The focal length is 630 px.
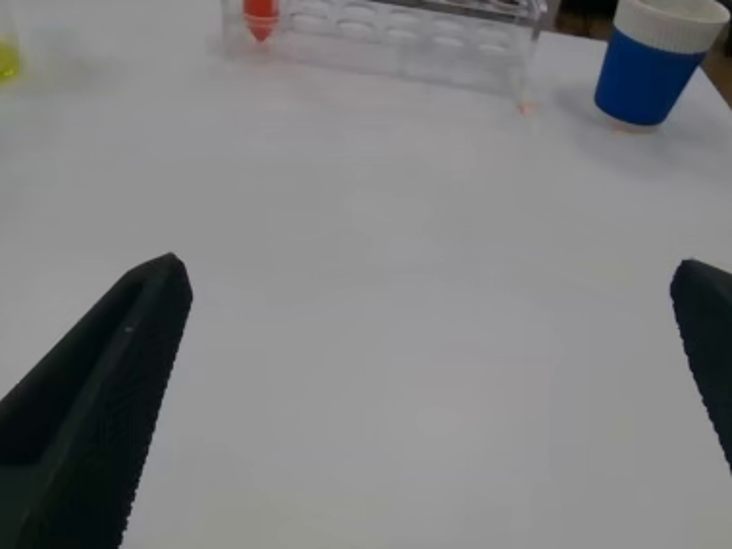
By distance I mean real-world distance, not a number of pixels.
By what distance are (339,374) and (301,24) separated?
0.338 meters

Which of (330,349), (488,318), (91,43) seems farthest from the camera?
(91,43)

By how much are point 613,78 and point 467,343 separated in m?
0.294

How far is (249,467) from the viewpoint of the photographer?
0.803ft

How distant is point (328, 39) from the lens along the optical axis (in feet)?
1.733

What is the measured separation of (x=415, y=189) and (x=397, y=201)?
18mm

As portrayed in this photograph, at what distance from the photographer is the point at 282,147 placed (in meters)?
0.417

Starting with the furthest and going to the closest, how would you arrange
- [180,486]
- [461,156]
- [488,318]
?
1. [461,156]
2. [488,318]
3. [180,486]

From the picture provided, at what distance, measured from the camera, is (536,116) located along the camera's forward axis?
1.620 feet

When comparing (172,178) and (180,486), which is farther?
(172,178)

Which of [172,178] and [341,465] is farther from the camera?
[172,178]

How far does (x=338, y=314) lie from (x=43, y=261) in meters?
0.149

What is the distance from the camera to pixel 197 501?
0.760ft

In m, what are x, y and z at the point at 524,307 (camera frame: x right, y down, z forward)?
(0.085, 0.018, 0.332)

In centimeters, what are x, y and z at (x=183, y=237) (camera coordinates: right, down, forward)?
(-9.8, -1.9, 34.1)

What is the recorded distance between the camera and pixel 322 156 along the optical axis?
415mm

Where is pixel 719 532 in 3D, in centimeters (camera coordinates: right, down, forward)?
(14.5, 10.6, 24.5)

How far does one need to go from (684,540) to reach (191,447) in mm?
202

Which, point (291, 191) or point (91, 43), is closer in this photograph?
point (291, 191)

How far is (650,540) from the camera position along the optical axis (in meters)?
0.240

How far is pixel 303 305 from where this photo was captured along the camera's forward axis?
313 millimetres

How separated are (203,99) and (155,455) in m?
0.286

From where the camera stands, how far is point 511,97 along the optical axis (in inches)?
20.24
